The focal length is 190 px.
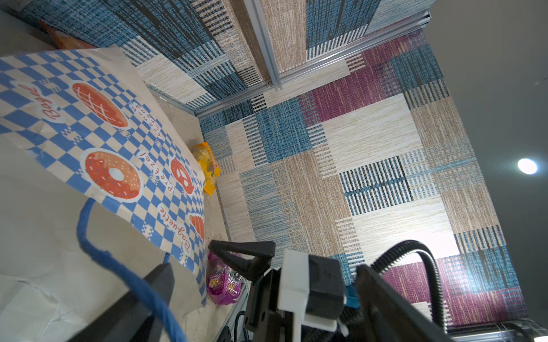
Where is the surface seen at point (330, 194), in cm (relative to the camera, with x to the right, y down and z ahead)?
(26.7, 10.7, 75.4)

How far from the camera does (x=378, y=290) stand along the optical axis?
7.6cm

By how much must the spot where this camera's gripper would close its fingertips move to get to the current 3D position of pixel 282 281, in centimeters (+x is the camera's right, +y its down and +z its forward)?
(1.5, 2.7, 4.3)

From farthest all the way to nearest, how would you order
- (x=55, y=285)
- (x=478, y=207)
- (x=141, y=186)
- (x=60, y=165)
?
(x=478, y=207), (x=55, y=285), (x=141, y=186), (x=60, y=165)

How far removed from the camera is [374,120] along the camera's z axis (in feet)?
2.377

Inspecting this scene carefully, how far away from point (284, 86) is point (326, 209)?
506 mm

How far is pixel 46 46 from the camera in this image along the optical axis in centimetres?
35.2

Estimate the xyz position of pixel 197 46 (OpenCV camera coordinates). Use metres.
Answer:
(-0.180, -0.310, 0.532)

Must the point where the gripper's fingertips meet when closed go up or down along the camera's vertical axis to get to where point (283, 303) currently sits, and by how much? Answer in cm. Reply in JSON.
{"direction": "down", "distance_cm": 4.4}

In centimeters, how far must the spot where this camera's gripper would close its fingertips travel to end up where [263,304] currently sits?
15.7

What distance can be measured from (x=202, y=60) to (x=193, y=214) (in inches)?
19.47

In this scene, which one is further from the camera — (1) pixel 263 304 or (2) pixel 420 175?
(2) pixel 420 175

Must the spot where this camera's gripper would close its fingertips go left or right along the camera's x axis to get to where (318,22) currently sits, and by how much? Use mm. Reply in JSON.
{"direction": "right", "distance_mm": 168}

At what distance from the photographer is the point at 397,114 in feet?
2.320

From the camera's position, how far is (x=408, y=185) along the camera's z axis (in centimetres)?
69.1

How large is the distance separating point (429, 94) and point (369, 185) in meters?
0.371

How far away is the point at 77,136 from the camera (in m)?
0.160

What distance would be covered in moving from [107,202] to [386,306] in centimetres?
19.7

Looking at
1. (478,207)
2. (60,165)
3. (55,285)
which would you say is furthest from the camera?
(478,207)

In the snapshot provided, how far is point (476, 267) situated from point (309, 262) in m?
0.878

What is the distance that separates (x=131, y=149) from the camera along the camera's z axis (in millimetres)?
209

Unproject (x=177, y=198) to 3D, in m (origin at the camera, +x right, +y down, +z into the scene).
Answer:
(-0.111, 0.040, 0.248)

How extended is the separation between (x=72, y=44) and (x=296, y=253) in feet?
1.751

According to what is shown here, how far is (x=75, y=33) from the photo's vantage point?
15.56 inches

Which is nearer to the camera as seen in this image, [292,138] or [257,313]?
[257,313]

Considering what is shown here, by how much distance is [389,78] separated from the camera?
0.719 m
